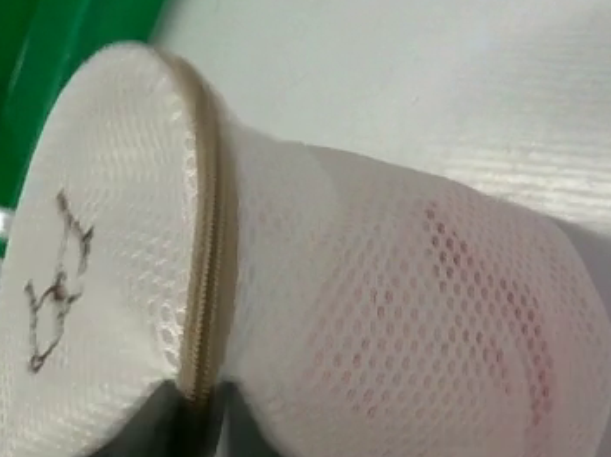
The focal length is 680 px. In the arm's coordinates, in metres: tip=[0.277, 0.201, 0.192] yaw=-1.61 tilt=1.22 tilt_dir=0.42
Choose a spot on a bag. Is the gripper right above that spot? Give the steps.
Bag: pixel (407, 326)
Spot straight below the gripper: (578, 394)
Gap right in the picture ≈ 0.020 m (measured parallel to the ground, though from here the point appears left of the landing spot)
Gap up in the picture ≈ 0.016 m
Picture right, in the arm's axes = (cos(yaw), sin(yaw)) = (cos(-1.61), sin(-1.61)) = (-0.039, -0.999)
Picture up, in the arm's axes = (-sin(yaw), cos(yaw)) = (0.999, -0.039)
Move = gap right * picture right + gap up * picture up = 0.020 * (-0.039, -0.999) + 0.016 * (0.999, -0.039) = (0.015, -0.021) m
Target = tip + move = (0.277, 0.201) + (0.015, -0.021) = (0.292, 0.180) m
Length of the move = sqrt(0.015^2 + (-0.021)^2) = 0.026 m
Lined up (within 0.02 m)? 0.026 >= 0.02, so no
